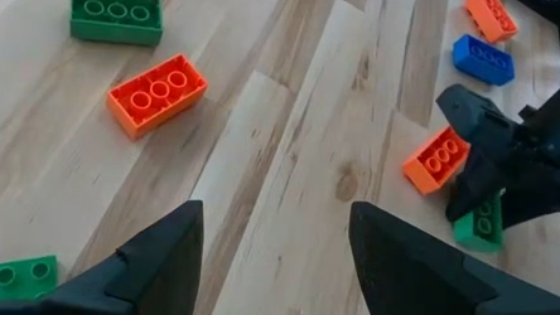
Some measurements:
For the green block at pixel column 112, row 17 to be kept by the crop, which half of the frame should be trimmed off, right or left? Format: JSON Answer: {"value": "right"}
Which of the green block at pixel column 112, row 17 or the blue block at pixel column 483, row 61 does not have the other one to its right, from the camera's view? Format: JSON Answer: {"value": "the blue block"}
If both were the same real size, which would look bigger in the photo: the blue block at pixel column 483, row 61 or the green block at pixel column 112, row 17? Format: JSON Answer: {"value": "the green block"}
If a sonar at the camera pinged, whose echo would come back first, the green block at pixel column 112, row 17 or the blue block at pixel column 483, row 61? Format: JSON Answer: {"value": "the green block"}
